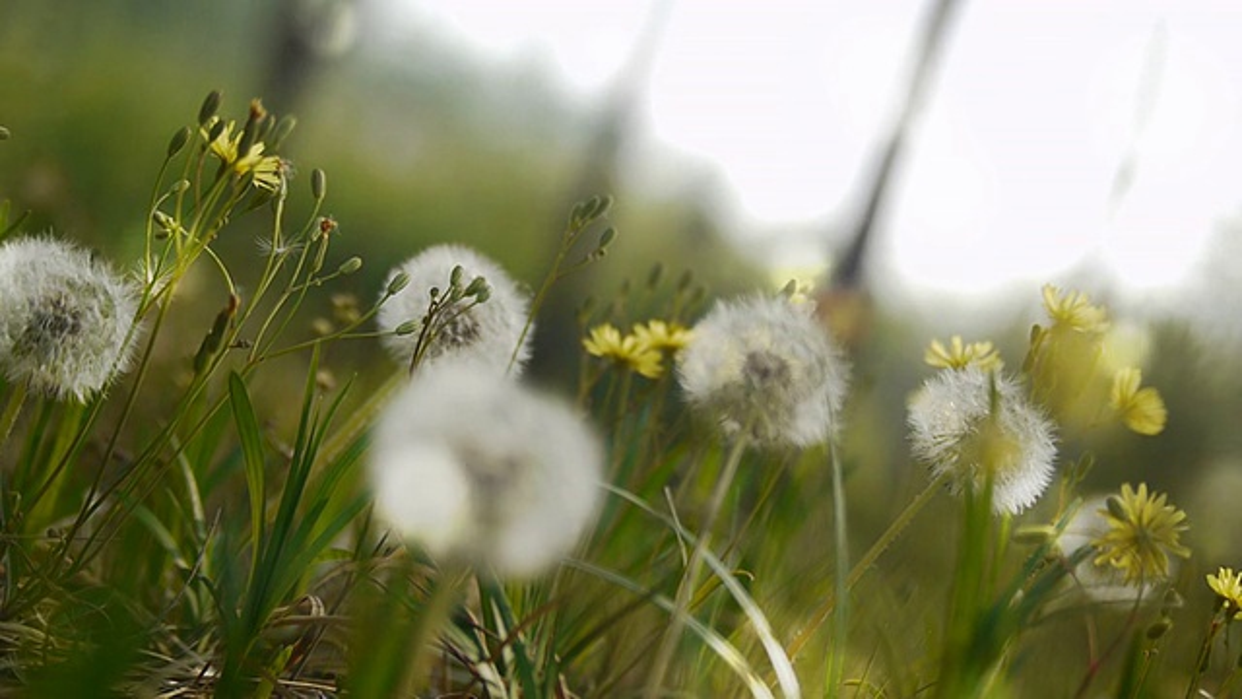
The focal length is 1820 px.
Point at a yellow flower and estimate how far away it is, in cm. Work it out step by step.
Pixel: (1140, 534)
Opposite edges: (1140, 583), (1142, 484)
Size in pixels = sqrt((1142 - 1140)**2 + (583 - 484)**2) = 99 px
True size ~ 2.4 cm
Depth = focal length * true size / size in pixels = 1820 * 2.4 / 99 = 44.1 cm
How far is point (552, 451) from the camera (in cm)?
33.6
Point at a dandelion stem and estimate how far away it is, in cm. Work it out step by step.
Pixel: (868, 562)
Opposite edges: (788, 655), (944, 474)
Size in pixels = sqrt((944 - 788)**2 + (655 - 474)**2) = 239 px
True size ~ 5.5 cm
Depth = focal length * true size / size in pixels = 1820 * 5.5 / 239 = 41.9 cm
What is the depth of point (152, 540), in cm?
47.8
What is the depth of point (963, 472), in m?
0.42
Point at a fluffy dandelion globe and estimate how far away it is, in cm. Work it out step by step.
Pixel: (484, 470)
Opposite edges: (379, 424), (592, 517)
Size in pixels = sqrt((592 - 379)**2 + (517 - 424)**2) = 232 px
True size ~ 4.2 cm
Depth = focal length * true size / size in pixels = 1820 * 4.2 / 232 = 32.9 cm
